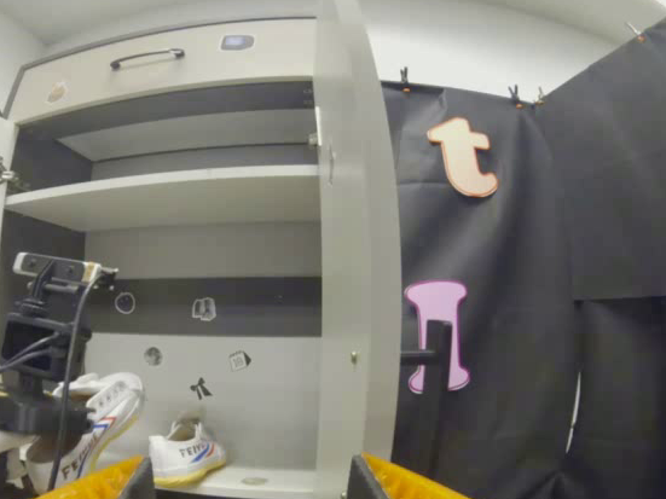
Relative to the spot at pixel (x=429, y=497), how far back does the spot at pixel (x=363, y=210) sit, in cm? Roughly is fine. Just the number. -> 9
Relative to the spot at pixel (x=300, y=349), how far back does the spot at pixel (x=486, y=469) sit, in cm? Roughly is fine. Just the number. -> 20
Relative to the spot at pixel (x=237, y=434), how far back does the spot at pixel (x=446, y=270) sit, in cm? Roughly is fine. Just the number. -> 36
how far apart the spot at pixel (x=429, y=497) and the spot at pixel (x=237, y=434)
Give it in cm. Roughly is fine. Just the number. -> 65
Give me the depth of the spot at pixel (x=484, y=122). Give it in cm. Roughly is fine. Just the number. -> 110
